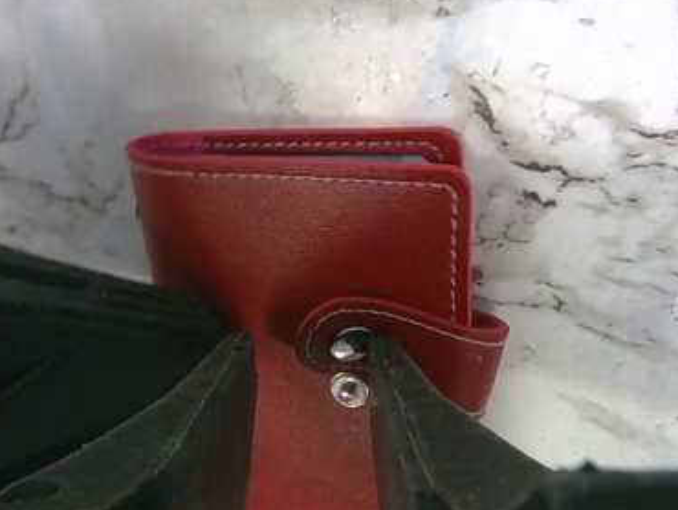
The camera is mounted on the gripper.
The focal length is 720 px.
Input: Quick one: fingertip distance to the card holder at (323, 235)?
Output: Close to 0.025 m.
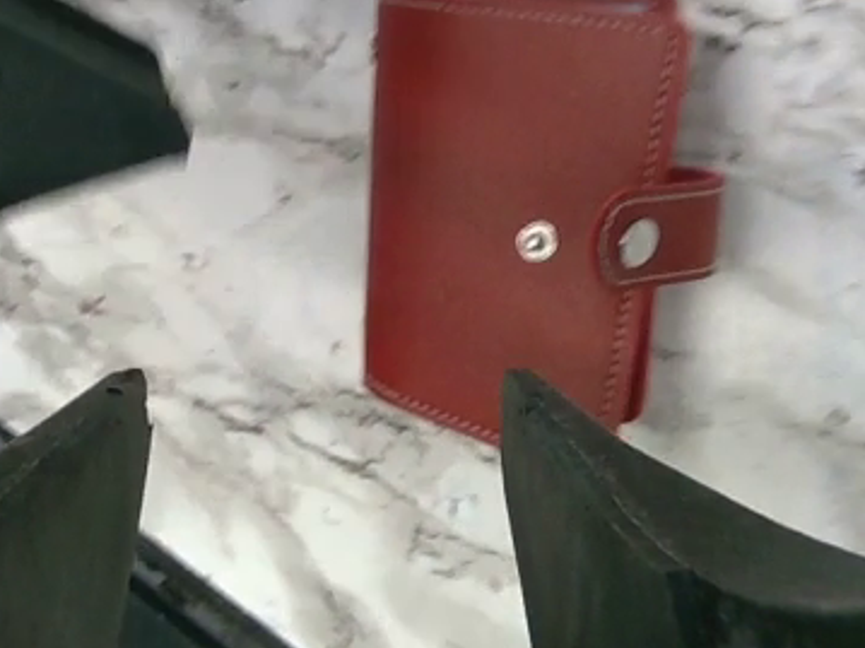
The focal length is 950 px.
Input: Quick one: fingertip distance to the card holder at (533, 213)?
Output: Close to 0.084 m.
